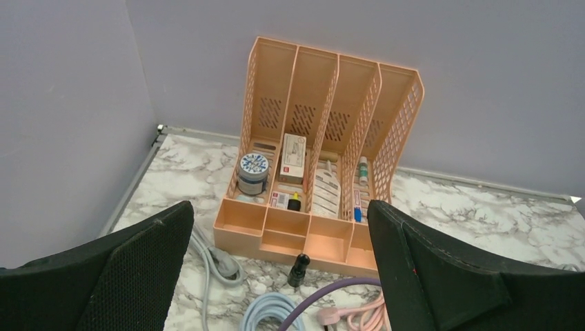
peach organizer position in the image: [324, 83]
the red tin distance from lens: Not in the image.
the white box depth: 692 millimetres.
